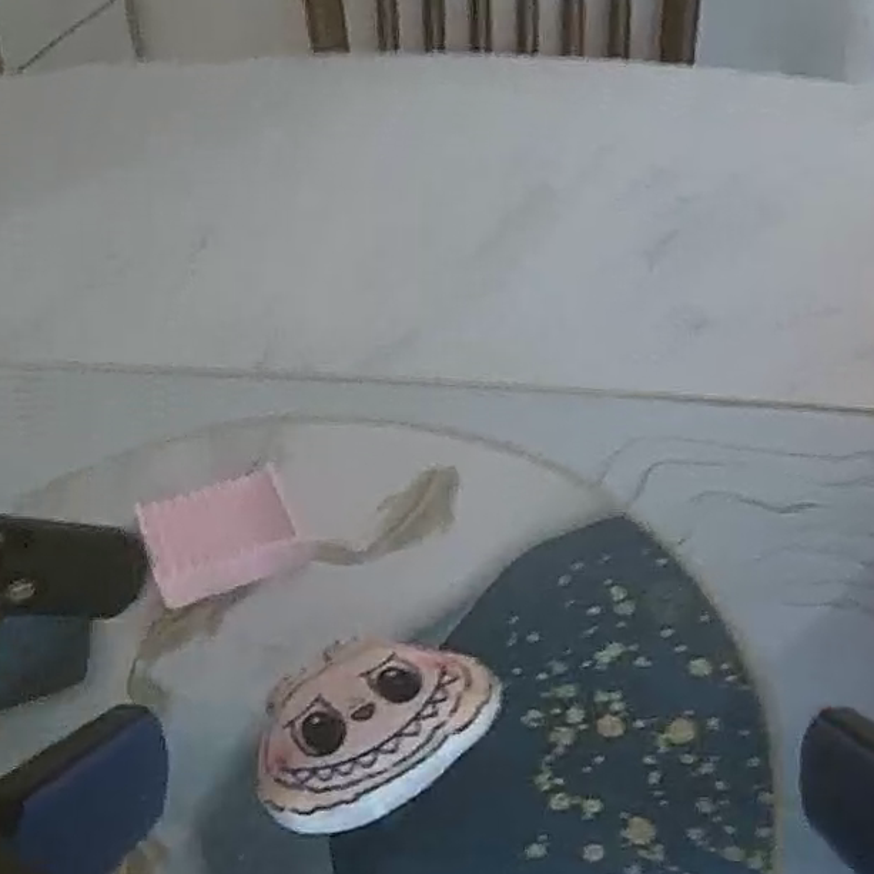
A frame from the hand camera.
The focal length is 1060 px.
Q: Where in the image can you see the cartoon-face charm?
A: (371, 730)
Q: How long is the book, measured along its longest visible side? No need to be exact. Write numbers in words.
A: not in the image
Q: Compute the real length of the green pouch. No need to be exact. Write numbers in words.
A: not in this picture
